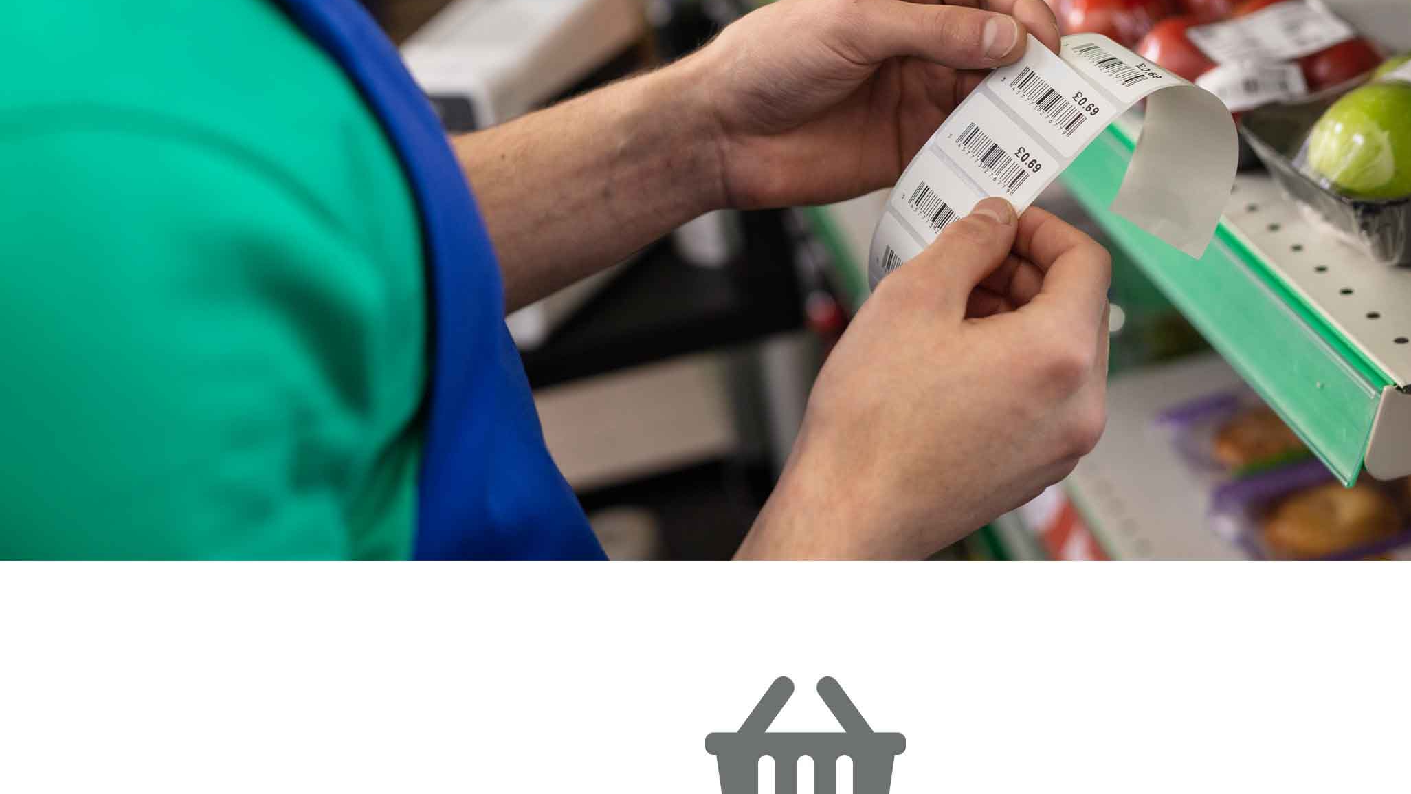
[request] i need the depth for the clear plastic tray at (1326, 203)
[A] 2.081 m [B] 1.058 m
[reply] B
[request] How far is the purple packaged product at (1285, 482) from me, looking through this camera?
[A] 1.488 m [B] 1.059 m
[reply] A
